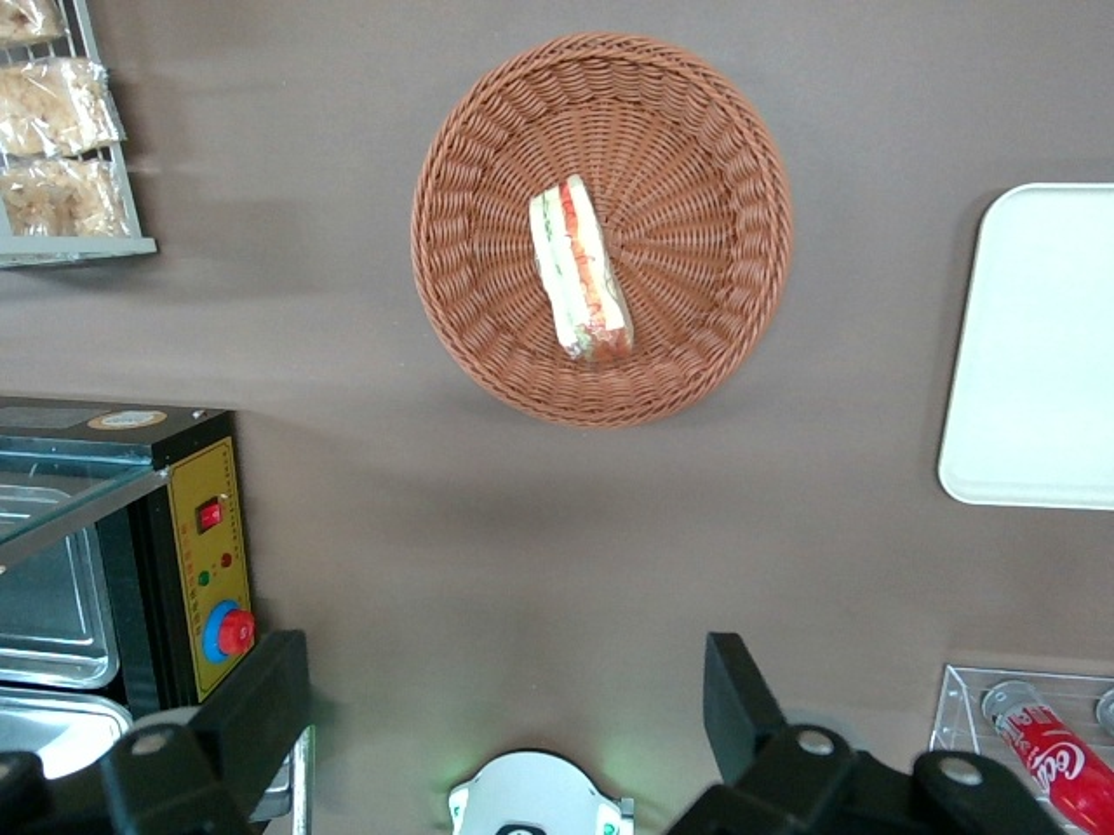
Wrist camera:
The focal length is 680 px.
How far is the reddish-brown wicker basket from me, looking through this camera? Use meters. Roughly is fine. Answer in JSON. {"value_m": 0.53}
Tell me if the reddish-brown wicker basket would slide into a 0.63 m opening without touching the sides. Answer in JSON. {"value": true}
